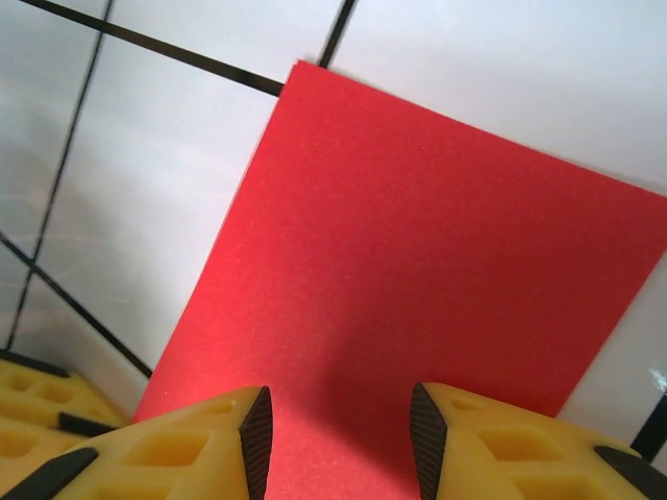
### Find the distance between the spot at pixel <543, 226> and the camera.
I'd estimate 0.084 m.

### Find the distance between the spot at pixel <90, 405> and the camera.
I'd estimate 0.138 m.

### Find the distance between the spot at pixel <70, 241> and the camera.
I'd estimate 0.159 m.

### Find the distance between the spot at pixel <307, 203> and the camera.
I'd estimate 0.109 m.

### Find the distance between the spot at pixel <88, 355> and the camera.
I'd estimate 0.152 m.

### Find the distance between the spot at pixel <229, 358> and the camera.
I'd estimate 0.120 m.

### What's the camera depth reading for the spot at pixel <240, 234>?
Its depth is about 0.120 m.

